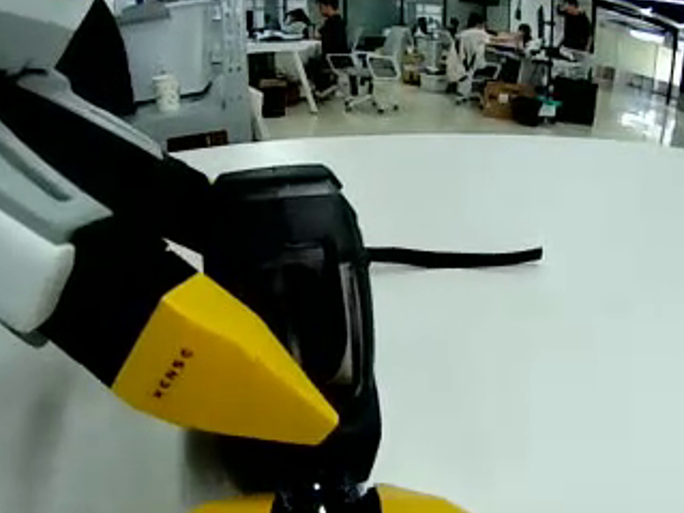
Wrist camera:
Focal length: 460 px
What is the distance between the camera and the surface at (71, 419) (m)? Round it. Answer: 0.15
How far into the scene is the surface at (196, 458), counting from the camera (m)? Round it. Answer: 0.14
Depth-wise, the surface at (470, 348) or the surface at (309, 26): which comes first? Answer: surface at (470, 348)
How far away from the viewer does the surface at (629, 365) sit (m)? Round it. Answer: 0.18
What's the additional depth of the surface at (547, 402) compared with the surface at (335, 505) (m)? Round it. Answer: 0.05
